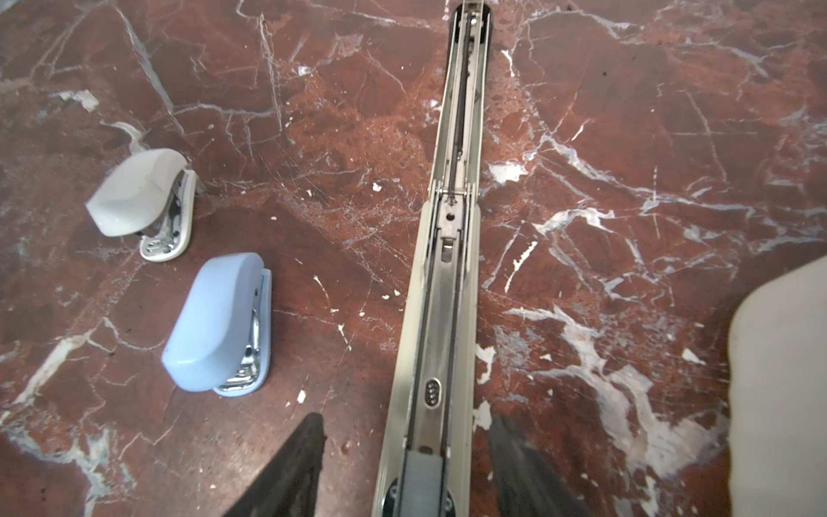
To get the small white stapler at x=142, y=201 closer to the gripper, should someone slide it right or left in the camera image?
right
If the camera had to face the blue stapler at x=216, y=352 squarely, which way would it rotate, left or right?
left
Ranking the objects by how close they appear to the image's bottom edge, closest first, does the small white stapler at x=142, y=201 rank above the blue stapler at x=216, y=352?
no
